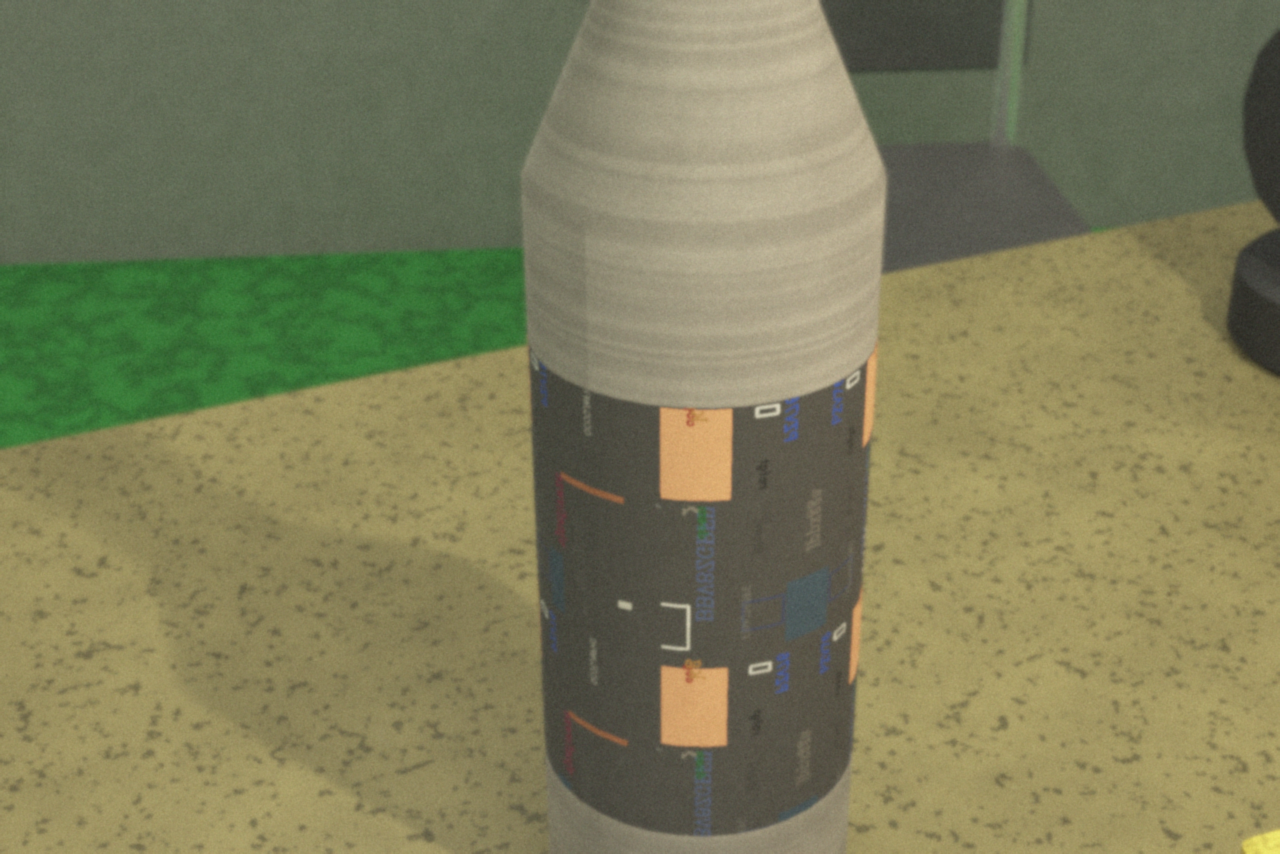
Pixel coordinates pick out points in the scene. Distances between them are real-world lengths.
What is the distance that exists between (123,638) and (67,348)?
226.4 centimetres

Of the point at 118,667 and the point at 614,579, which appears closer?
the point at 614,579

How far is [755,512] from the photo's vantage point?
36.3cm

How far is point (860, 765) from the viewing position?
0.486 metres

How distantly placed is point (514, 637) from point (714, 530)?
192mm

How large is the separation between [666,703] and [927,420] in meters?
0.306

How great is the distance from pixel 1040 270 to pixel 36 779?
0.495 metres

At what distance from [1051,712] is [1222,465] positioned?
0.561 feet

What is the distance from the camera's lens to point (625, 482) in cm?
36.2

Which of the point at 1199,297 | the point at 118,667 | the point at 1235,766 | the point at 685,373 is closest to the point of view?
the point at 685,373

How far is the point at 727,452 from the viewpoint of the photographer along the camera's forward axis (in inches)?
13.98

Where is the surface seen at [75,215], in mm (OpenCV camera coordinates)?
(-947, -355, 2950)

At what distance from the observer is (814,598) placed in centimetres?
38.1

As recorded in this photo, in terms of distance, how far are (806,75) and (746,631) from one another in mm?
118

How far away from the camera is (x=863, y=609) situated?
0.554 meters

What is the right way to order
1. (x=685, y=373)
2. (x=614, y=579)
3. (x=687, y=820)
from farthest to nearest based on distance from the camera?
(x=687, y=820), (x=614, y=579), (x=685, y=373)

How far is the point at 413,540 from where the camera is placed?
0.593 metres

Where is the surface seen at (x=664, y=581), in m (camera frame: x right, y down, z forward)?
(0.005, 0.033, 0.370)

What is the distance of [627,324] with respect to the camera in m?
0.345

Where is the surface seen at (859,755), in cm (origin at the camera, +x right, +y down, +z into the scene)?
(6.1, 9.2, 49.0)

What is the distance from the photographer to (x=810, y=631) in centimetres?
38.5

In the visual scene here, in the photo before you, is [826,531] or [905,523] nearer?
[826,531]
